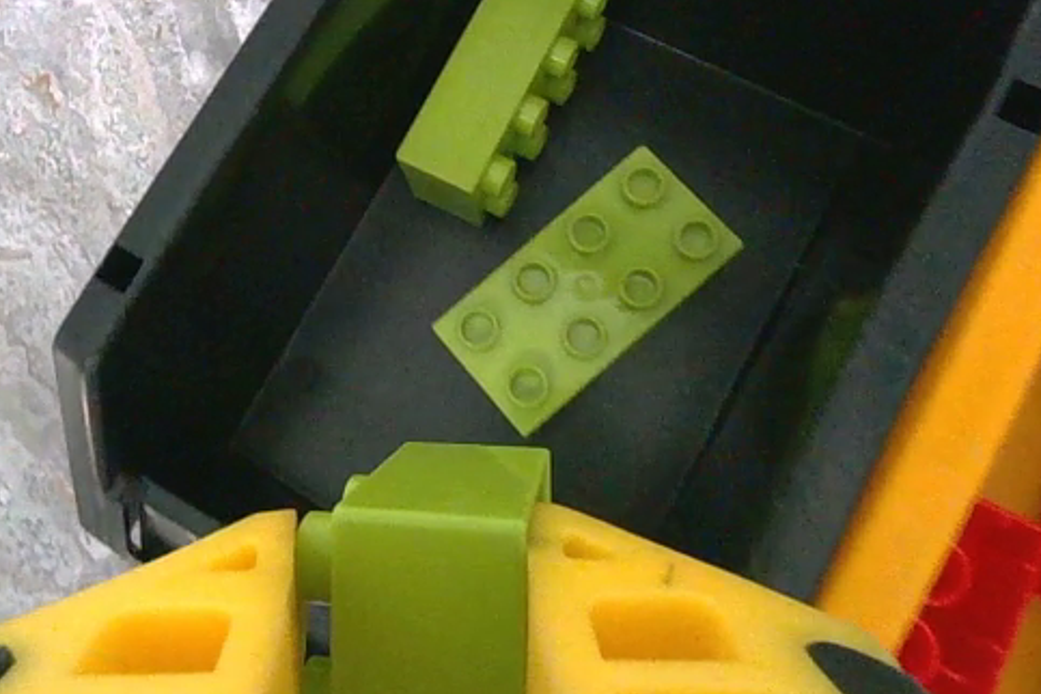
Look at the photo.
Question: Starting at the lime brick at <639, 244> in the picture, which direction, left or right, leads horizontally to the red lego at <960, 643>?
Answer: right

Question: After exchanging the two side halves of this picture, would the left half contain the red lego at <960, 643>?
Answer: yes

